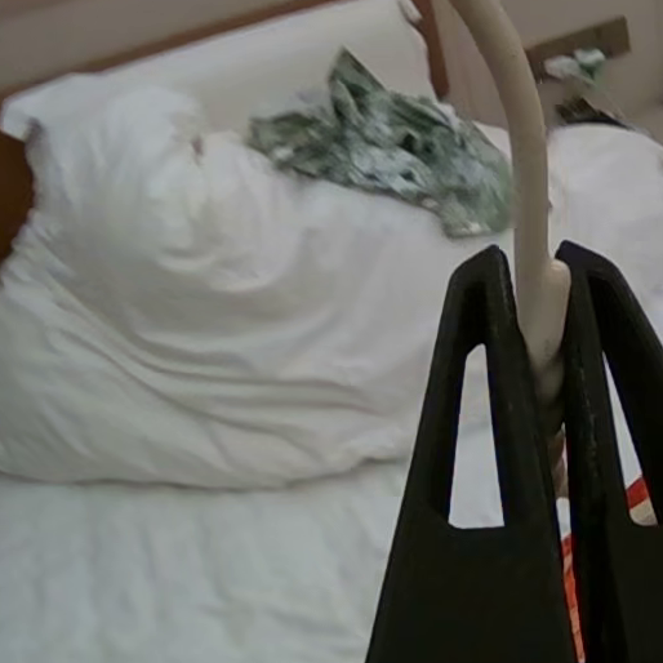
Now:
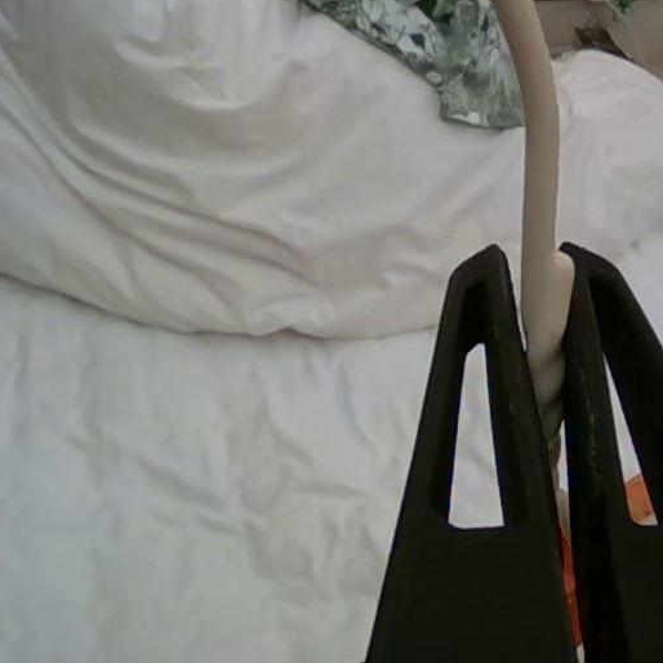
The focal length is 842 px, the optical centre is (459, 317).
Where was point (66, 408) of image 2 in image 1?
[194, 582]
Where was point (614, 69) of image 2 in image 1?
[594, 137]
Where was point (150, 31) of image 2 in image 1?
[182, 240]
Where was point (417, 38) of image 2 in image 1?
[406, 174]
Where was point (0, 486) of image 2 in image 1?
out of view
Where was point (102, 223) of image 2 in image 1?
[184, 412]
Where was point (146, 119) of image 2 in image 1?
[198, 313]
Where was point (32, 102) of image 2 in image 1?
[101, 326]
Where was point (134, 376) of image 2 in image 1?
[245, 538]
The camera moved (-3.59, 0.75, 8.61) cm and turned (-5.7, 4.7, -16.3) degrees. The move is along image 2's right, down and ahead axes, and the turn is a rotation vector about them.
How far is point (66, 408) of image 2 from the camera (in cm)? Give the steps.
Same point in image 1: (194, 582)
Lens distortion: small
Without the rotation = (194, 582) rotated by (5.7, -4.7, 16.3) degrees = (70, 406)
Disparity in x = 70 - 66 = 4 px, too small to triangulate
Depth ≈ 82.4 cm
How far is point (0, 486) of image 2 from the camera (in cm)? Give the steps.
Same point in image 1: out of view, so can't triangulate
Depth ≈ 73.9 cm
